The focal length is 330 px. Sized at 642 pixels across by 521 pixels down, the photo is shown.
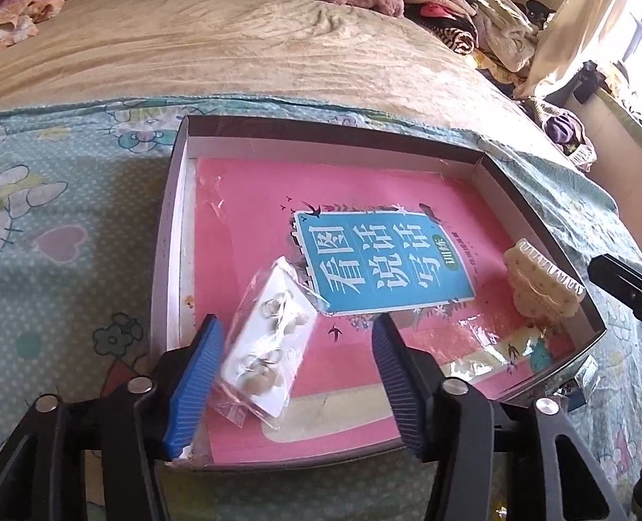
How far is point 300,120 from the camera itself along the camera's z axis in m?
0.246

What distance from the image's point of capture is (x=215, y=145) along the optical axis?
0.235 m

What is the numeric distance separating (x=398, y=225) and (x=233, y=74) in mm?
287

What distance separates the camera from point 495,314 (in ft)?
0.717

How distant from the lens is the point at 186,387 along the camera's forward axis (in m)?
0.074

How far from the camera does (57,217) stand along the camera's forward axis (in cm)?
16.3

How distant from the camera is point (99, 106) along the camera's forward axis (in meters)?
0.248

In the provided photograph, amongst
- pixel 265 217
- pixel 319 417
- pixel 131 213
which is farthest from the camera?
pixel 265 217

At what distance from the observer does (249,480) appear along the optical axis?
4.60 inches

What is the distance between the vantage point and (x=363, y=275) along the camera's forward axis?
204 mm

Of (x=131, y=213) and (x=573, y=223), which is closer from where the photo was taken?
(x=131, y=213)

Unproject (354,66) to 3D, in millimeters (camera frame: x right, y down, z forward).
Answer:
(61, -323, 485)

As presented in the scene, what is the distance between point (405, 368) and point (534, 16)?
2284 mm

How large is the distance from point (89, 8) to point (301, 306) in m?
1.011

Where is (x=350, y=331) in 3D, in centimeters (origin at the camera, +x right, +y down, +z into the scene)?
(1.6, 3.9, 17.8)

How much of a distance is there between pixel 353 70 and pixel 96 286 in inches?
19.44

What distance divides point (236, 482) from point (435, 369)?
0.319 feet

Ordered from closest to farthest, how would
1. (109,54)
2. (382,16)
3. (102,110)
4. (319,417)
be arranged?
(319,417) < (102,110) < (109,54) < (382,16)

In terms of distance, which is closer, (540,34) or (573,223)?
(573,223)

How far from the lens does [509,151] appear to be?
431 millimetres

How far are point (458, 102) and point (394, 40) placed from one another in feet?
1.239

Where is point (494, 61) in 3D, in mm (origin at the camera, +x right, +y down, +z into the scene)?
(917, -993, 1302)

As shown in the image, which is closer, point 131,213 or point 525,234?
point 131,213
